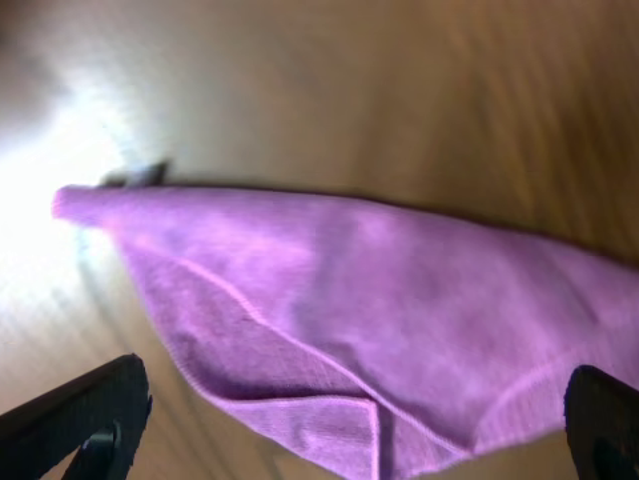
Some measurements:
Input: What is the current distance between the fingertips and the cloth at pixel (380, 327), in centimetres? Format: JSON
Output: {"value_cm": 18.0}
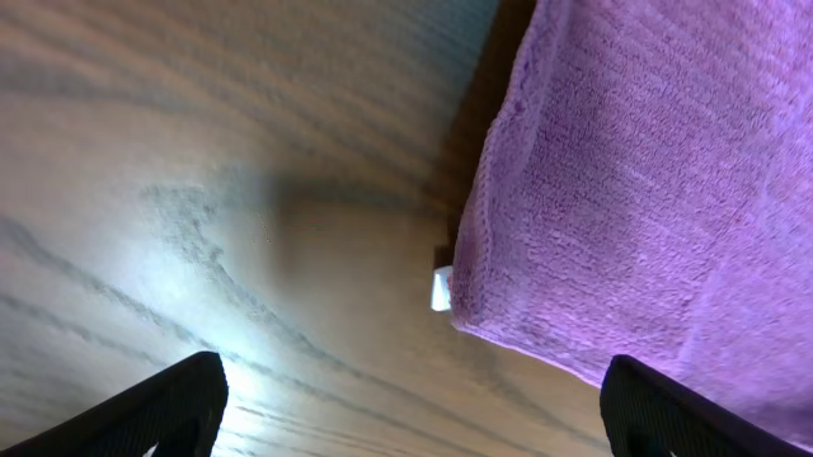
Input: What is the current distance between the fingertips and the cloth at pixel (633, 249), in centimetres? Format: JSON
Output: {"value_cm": 13.2}
